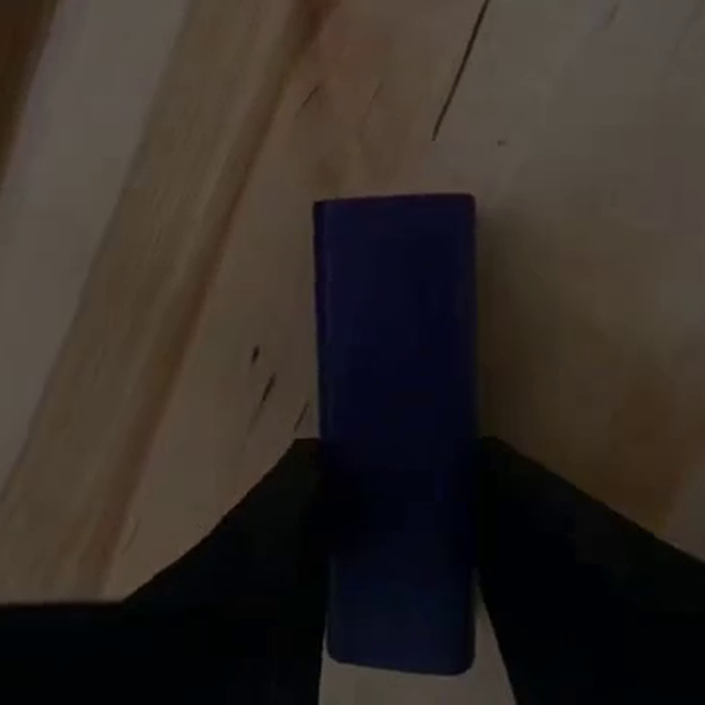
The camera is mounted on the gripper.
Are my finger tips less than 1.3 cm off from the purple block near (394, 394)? no
